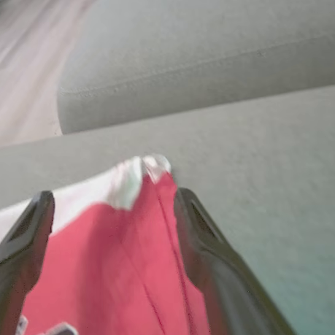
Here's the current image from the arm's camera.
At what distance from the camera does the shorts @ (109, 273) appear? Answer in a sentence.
The camera depth at the shorts @ (109, 273) is 5.5 inches.
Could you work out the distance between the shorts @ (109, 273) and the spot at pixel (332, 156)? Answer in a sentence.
The segment joining the shorts @ (109, 273) and the spot at pixel (332, 156) has a length of 5.3 inches.
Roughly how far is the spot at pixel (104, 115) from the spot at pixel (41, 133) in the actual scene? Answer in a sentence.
The straight-line distance between the spot at pixel (104, 115) and the spot at pixel (41, 133) is 26.7 inches.
